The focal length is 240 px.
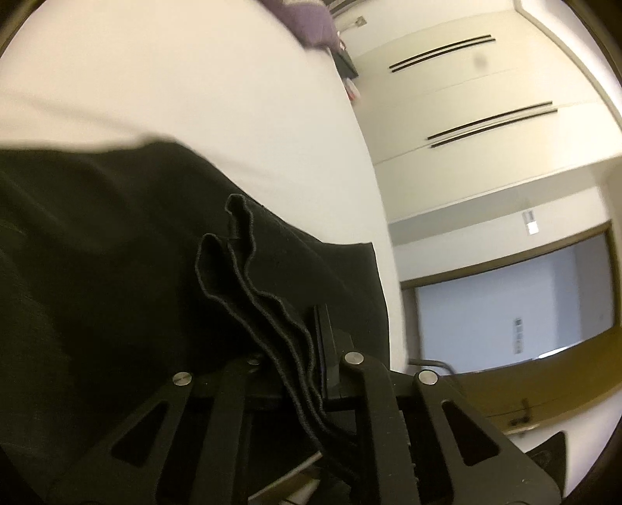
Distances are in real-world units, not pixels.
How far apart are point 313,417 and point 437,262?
174.5 cm

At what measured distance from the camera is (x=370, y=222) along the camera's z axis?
48.4cm

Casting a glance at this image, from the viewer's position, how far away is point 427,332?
5.407ft

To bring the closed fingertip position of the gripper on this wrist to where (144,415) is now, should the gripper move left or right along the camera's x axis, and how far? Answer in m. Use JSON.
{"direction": "left", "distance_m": 0.042}

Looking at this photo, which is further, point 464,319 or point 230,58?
point 464,319

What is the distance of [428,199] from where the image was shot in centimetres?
132.6

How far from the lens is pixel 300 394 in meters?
0.067

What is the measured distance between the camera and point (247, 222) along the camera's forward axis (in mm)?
114

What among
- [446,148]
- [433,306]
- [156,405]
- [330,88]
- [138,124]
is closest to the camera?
[156,405]

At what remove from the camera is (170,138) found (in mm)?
159

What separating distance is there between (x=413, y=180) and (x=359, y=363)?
1549 mm

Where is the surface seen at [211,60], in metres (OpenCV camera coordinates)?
(-0.123, -0.244, 0.216)

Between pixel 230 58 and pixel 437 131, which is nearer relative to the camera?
pixel 230 58

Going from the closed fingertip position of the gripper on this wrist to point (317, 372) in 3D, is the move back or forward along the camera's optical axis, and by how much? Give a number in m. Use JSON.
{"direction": "back", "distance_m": 0.057}

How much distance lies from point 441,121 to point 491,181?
514mm

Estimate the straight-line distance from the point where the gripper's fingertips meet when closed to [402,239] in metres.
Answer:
1.681

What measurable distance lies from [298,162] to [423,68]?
184.0cm

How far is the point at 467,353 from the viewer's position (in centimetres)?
141.1

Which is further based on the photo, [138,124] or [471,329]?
[471,329]

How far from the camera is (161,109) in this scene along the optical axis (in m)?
0.156

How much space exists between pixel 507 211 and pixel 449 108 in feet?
2.639

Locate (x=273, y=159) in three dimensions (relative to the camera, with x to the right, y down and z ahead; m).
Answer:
(-0.041, -0.109, 0.270)

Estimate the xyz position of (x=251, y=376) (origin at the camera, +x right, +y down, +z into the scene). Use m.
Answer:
(-0.018, 0.040, 0.068)

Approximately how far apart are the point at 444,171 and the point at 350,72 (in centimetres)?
104.4

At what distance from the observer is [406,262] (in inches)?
66.49

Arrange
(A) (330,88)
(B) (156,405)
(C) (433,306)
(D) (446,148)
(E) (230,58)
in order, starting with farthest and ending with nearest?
(C) (433,306) → (D) (446,148) → (A) (330,88) → (E) (230,58) → (B) (156,405)

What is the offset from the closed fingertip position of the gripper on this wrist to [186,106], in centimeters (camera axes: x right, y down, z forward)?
(-11.6, -17.5, 4.8)
